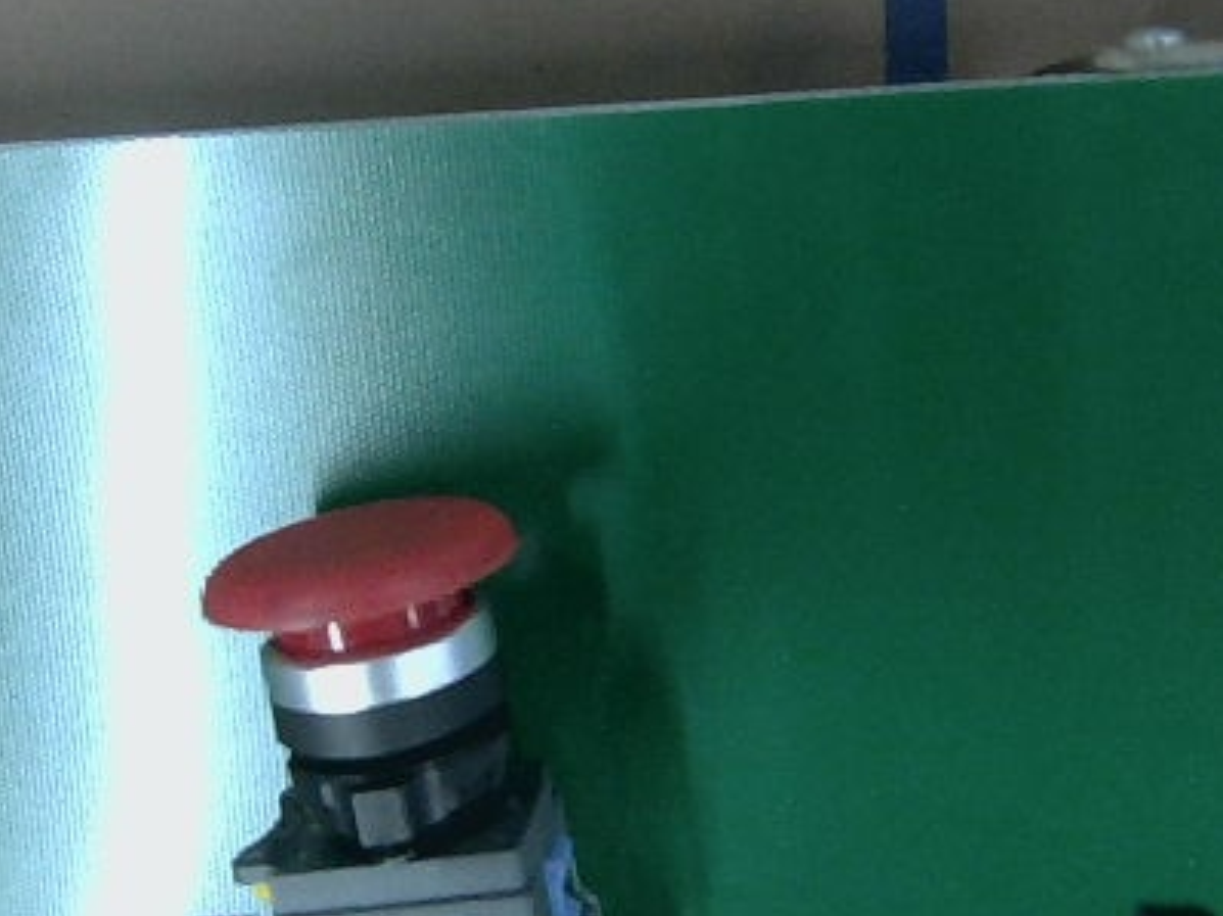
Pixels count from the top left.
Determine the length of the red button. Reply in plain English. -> About 3.7 centimeters, I think.
